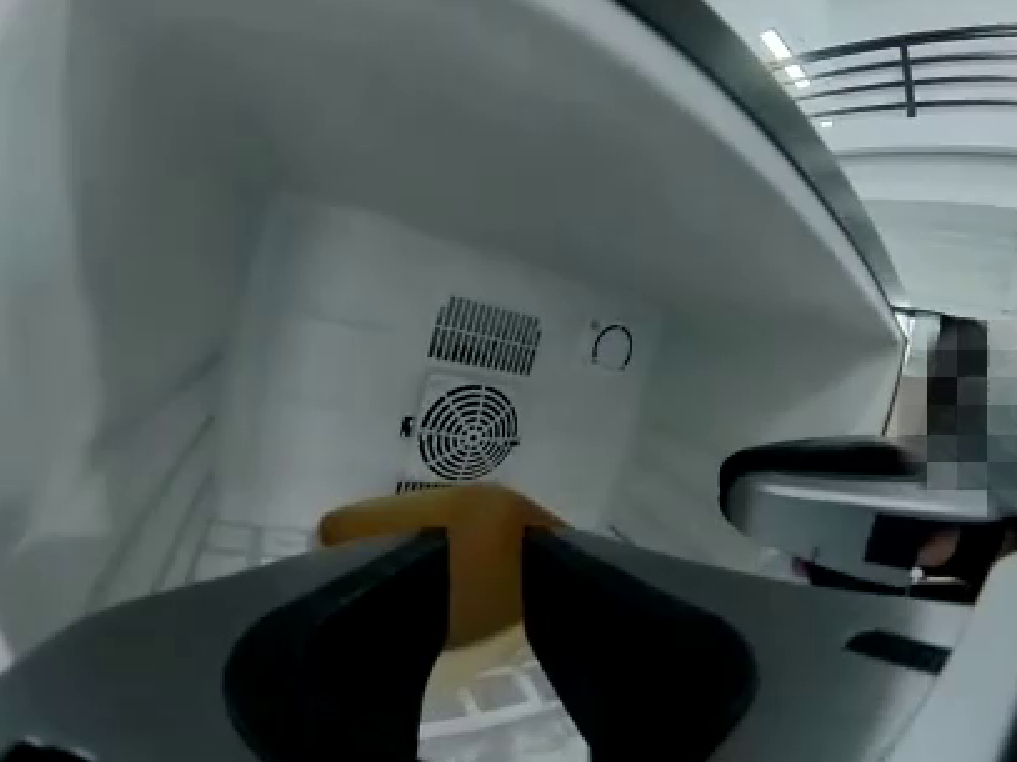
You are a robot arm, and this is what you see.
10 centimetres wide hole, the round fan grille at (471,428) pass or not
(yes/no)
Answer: Yes
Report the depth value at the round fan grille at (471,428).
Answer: I'd estimate 276 millimetres.
